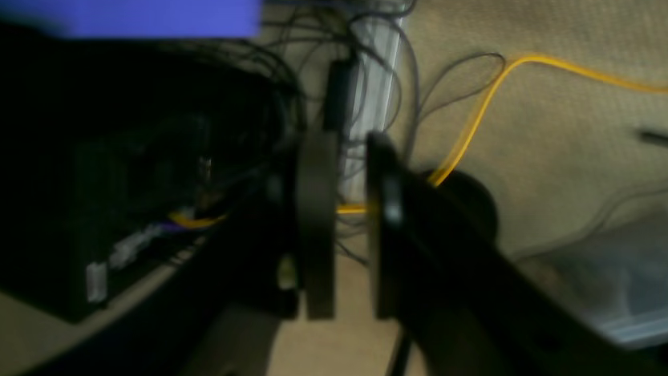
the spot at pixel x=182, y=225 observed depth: 61 centimeters
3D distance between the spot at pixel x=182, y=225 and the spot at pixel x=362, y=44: 40 centimeters
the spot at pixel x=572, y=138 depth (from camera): 68 centimeters
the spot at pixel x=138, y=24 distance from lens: 19 centimeters
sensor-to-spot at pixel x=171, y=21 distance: 21 centimeters
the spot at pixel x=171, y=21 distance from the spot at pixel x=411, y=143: 60 centimeters
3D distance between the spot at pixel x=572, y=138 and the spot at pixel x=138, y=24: 67 centimeters
